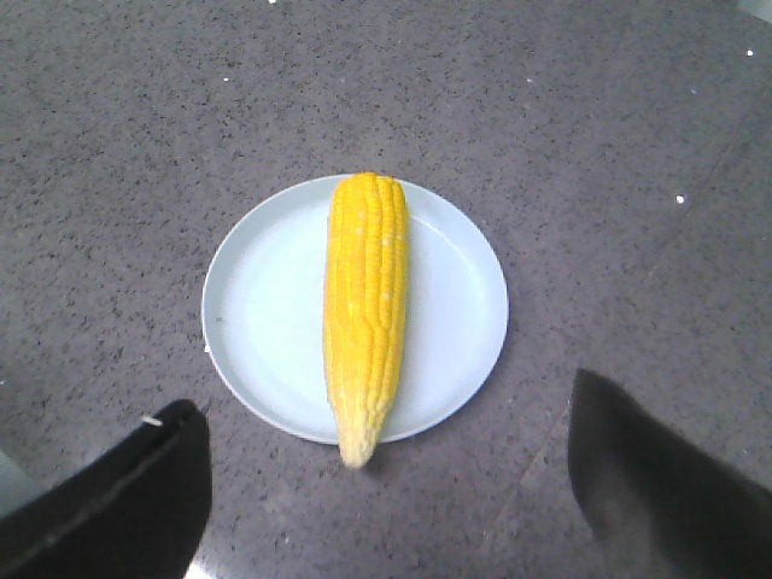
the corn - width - 4 cm
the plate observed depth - 38 cm
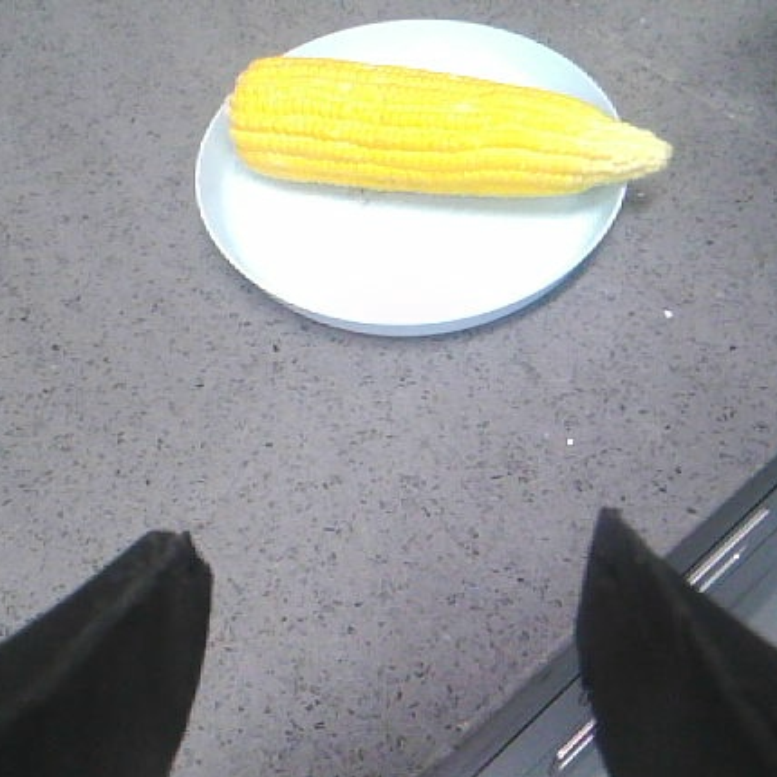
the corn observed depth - 36 cm
